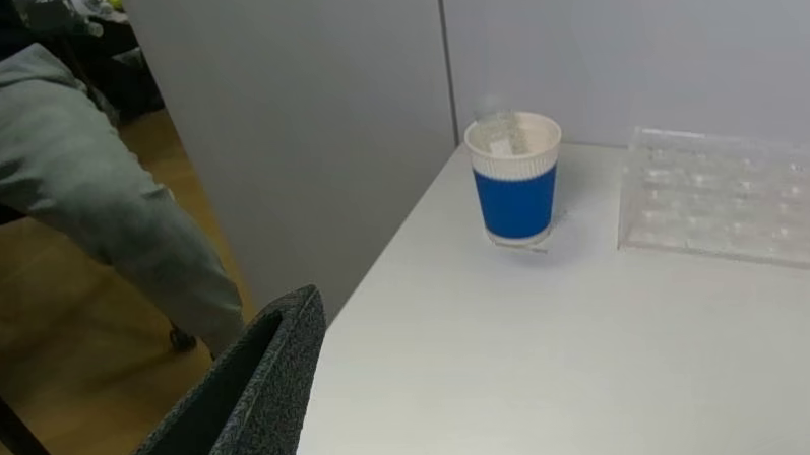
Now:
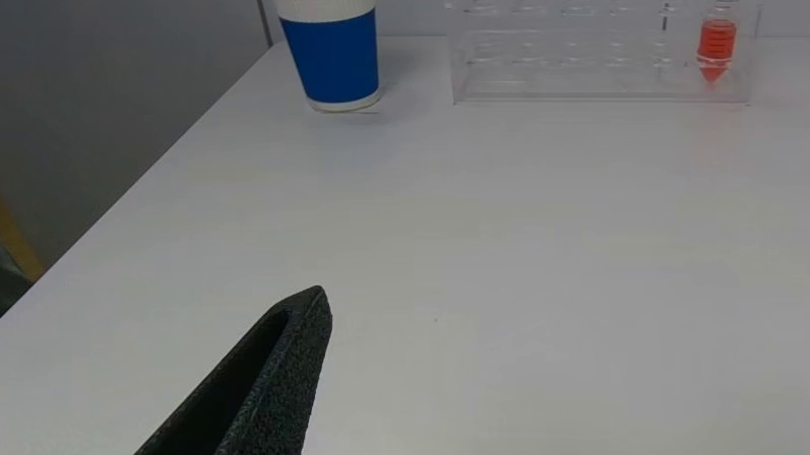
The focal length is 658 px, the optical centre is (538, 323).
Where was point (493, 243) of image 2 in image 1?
[636, 441]
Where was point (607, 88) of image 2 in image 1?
[767, 249]
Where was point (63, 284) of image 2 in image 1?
hidden
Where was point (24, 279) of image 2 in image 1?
[226, 278]
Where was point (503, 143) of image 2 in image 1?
[658, 311]
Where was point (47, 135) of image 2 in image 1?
[263, 187]
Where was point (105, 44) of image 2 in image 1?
[320, 123]
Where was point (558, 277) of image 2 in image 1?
out of view
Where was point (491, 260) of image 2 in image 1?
out of view
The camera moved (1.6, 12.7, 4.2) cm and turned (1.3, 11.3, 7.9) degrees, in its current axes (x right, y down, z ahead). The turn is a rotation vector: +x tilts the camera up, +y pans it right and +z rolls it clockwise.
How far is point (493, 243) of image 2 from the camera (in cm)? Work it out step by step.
In image 1: (636, 441)
Lens distortion: small
Corrected for the turn = (636, 441) rotated by (-1.3, -11.3, -7.9) degrees = (522, 449)
Parallax in y = 449 − 243 = 206 px
Pixels from centre = 449 − 323 = 126 px
Depth = (focal length × move down − pixels from centre × move ahead) / parallax = (658 × 12.7 − 126 × 4.2) / 206 = (8356.6 − 529.2) / 206 = 7827.4 / 206 = 38.0 cm
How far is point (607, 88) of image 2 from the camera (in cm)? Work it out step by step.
In image 1: (767, 249)
Lens distortion: small
Corrected for the turn = (767, 249) rotated by (-1.3, -11.3, -7.9) degrees = (619, 246)
Parallax in y = 246 − 88 = 158 px
Pixels from centre = 246 − 323 = -77 px
Depth = (focal length × move down − pixels from centre × move ahead) / parallax = (658 × 12.7 − (-77) × 4.2) / 158 = (8356.6 − (-323.4)) / 158 = 8680 / 158 = 54.9 cm
